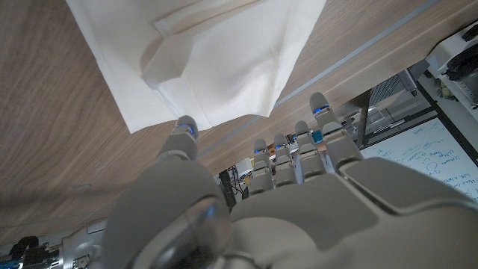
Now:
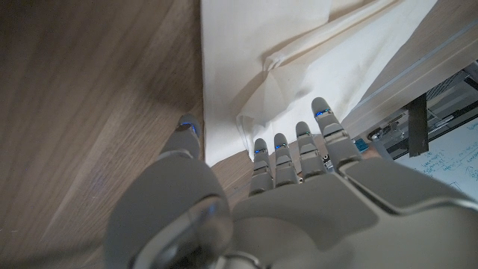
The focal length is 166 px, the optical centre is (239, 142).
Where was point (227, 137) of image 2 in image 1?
[146, 101]
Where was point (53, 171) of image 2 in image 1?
out of view
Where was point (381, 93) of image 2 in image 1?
[316, 85]
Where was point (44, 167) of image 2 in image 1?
out of view
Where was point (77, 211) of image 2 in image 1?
out of view
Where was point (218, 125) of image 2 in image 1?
[129, 86]
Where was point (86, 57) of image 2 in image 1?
out of view
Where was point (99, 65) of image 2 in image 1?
out of view
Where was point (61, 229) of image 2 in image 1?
out of view
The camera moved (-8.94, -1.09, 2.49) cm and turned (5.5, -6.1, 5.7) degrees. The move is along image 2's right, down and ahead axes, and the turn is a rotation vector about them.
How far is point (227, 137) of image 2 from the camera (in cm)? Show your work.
Same point in image 1: (146, 101)
Lens distortion: small
Without the rotation = (146, 101) rotated by (-5.5, 6.1, -5.7) degrees = (167, 127)
Parallax in x = 167 - 227 = -60 px
Pixels from centre = 167 - 239 = -72 px
Depth = (focal length · move right - pixels from centre · move ahead) / parallax = (166 · (-8.94) - (-72) · 2.49) / (-60) = (-1484.04 - (-179.28)) / (-60) = -1304.76 / (-60) = 21.7 cm
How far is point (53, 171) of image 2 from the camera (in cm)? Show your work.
Same point in image 1: out of view, so can't triangulate
Depth ≈ 15.6 cm
